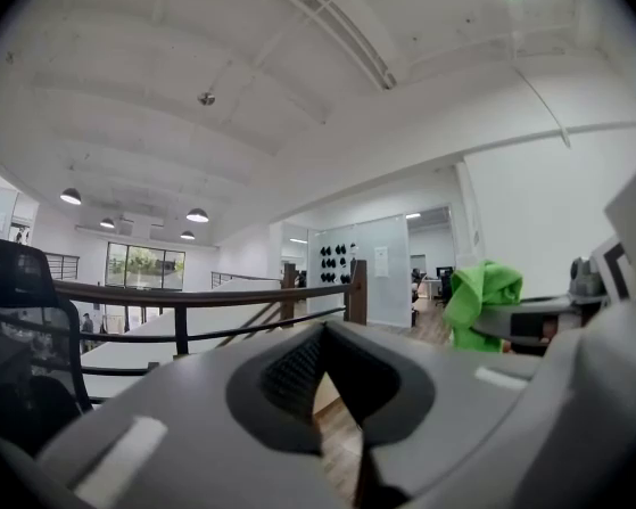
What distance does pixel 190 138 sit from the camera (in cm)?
233.1

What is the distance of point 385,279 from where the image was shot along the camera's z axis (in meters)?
3.559

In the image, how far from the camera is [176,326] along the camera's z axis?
2.189ft

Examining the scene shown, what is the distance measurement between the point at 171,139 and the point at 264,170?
6.768 feet

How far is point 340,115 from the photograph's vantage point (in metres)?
2.087

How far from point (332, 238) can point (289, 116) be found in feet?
10.148

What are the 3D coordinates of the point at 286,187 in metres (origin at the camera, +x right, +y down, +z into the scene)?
(-0.571, -1.196, 2.873)

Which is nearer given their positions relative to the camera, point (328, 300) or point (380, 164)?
point (380, 164)

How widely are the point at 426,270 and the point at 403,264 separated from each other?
2325mm

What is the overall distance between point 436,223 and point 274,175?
4.764 m

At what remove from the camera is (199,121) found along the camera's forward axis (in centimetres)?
206.6

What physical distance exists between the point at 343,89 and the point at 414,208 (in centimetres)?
256.8

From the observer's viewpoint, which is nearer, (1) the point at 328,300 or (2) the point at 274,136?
(2) the point at 274,136

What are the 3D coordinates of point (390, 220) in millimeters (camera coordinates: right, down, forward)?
(1609, -739, 3545)

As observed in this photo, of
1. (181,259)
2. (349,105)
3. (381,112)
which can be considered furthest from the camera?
(181,259)

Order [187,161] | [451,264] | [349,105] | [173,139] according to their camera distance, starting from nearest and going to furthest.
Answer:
[349,105] → [173,139] → [187,161] → [451,264]

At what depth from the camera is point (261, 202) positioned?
346.9 cm

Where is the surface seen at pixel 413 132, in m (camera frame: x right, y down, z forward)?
(0.996, -1.243, 1.376)

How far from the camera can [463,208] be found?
251.4 centimetres

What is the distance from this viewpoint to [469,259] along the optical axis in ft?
5.925

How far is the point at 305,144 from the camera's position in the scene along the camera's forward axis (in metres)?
2.603

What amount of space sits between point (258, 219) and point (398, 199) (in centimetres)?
304.8

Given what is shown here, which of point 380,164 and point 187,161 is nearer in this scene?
point 380,164
